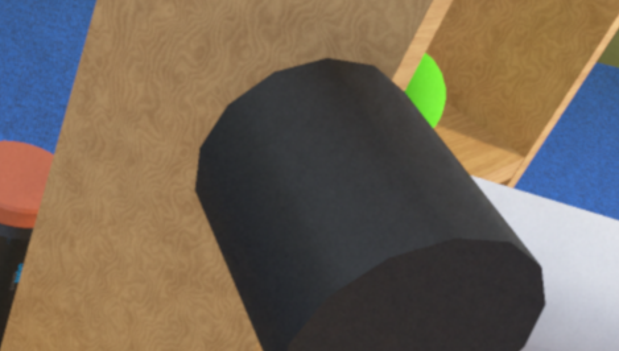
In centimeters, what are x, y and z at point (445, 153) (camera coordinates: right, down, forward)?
(4.3, -0.7, 29.0)

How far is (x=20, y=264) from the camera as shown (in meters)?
0.541

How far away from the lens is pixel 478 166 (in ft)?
1.734

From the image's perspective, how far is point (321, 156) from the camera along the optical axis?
274 millimetres

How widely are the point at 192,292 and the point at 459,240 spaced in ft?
0.687

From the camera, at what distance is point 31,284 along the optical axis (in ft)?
1.672

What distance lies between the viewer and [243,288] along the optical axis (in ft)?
0.929

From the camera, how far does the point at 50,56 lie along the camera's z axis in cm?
281.7

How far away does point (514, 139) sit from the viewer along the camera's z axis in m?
0.566

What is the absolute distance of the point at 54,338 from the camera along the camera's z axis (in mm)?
507

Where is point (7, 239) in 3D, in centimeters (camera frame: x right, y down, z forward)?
(-18.2, 3.8, 52.6)

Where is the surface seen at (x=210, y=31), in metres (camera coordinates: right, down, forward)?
(-0.043, -0.062, 0.387)

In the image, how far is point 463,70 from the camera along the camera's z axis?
57.7 centimetres
